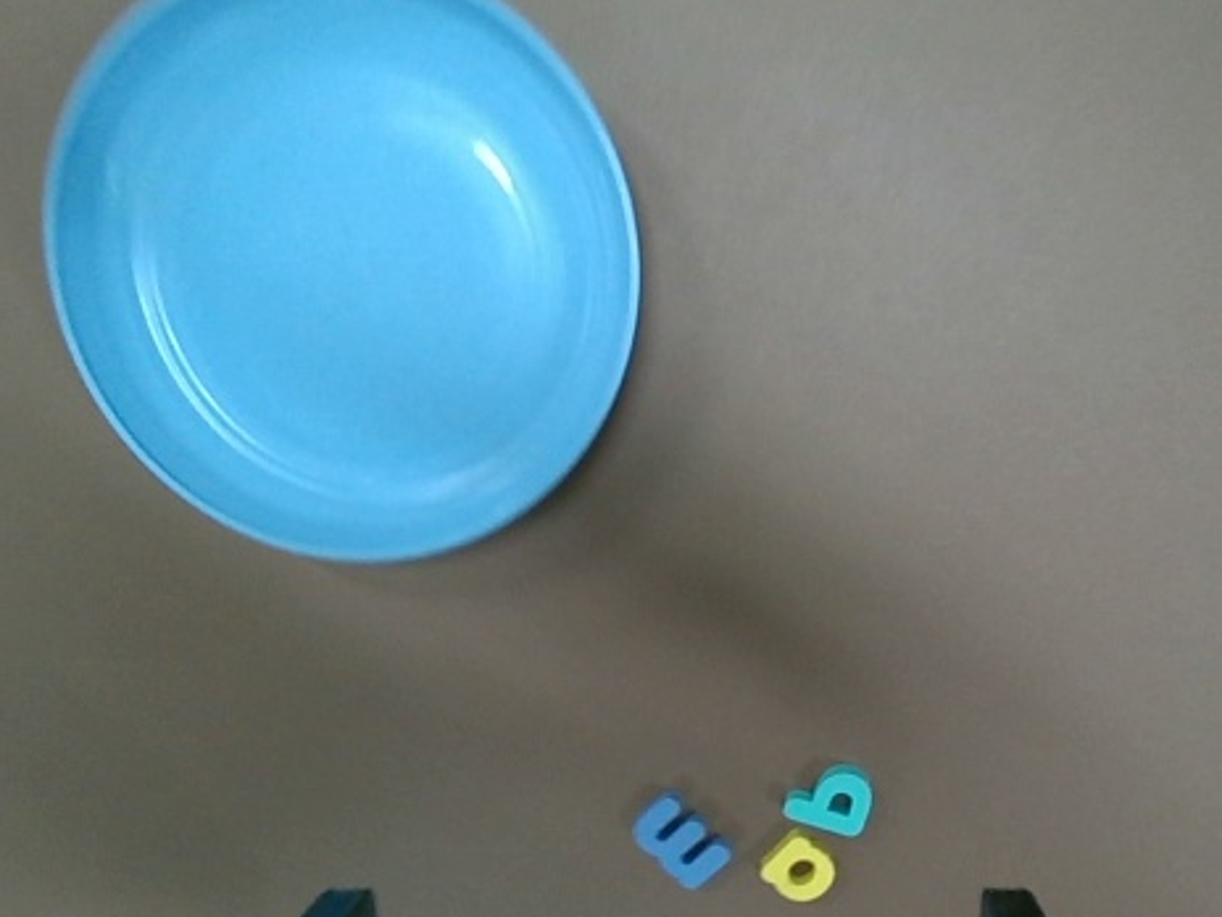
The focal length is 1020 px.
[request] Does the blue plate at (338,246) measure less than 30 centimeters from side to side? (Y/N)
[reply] Y
